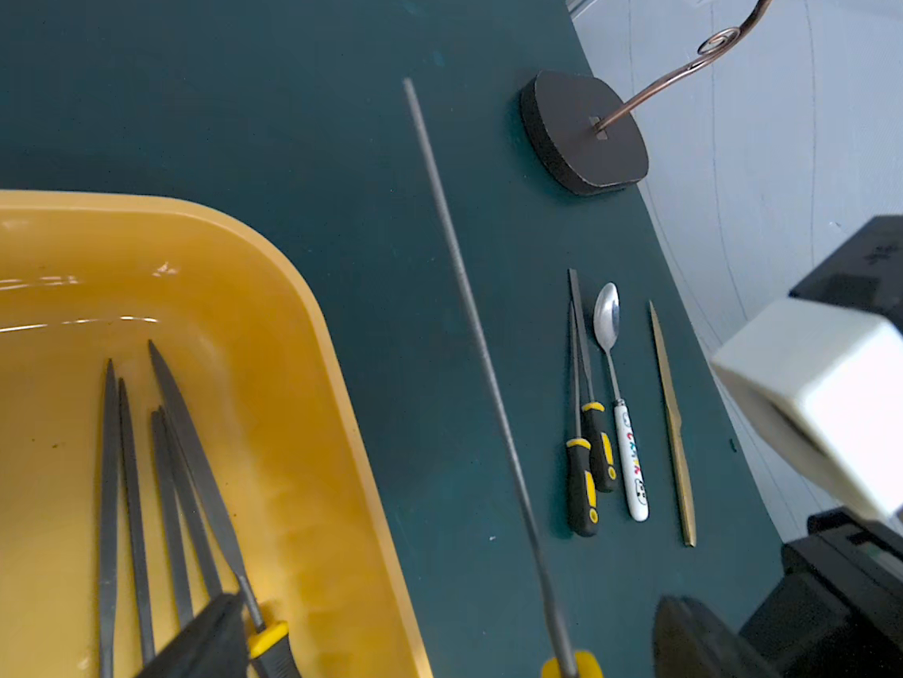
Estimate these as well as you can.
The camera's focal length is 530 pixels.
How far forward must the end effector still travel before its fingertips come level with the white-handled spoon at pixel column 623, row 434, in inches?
10.8 inches.

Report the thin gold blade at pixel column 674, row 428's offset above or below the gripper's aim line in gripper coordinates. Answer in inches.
Down: 8.2 inches.

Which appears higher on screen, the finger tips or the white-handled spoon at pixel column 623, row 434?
The white-handled spoon at pixel column 623, row 434.

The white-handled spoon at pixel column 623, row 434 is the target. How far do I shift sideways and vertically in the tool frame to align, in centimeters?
Right: 12.7 centimeters, then down: 17.1 centimeters.

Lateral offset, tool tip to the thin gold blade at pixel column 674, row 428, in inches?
Right: 7.6 inches.

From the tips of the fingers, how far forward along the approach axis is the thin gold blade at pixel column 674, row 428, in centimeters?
33.0 centimeters.

